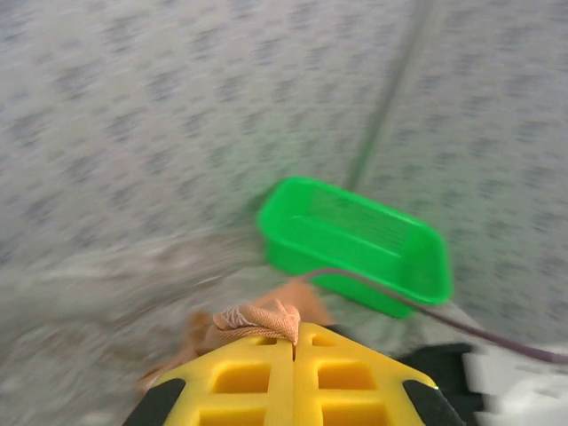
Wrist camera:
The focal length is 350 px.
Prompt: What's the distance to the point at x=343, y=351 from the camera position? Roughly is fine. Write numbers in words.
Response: seven centimetres

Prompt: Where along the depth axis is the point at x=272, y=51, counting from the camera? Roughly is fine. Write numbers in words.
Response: fifty-nine centimetres

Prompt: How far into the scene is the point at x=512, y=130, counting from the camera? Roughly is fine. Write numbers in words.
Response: sixty-seven centimetres

